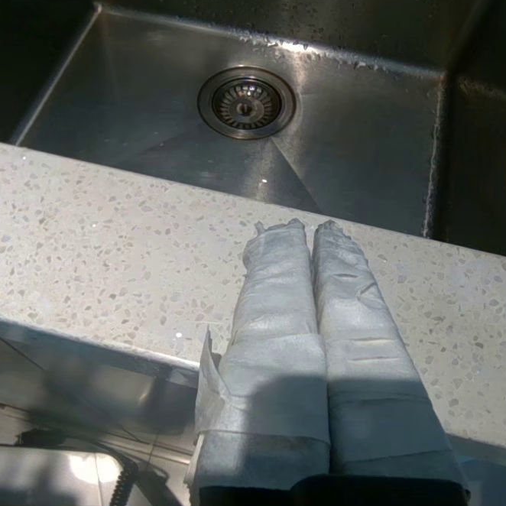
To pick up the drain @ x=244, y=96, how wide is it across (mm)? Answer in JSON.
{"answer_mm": 122}
